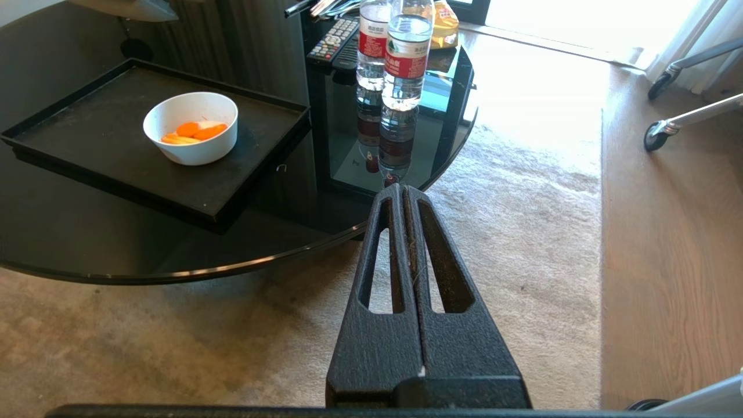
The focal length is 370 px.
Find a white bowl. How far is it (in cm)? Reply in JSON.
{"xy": [197, 106], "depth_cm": 54.8}
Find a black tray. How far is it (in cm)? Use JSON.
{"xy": [81, 138], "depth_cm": 53.4}
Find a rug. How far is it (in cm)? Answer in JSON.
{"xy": [223, 341], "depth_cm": 78.5}
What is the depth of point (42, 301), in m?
0.82
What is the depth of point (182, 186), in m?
0.48
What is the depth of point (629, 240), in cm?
102.8
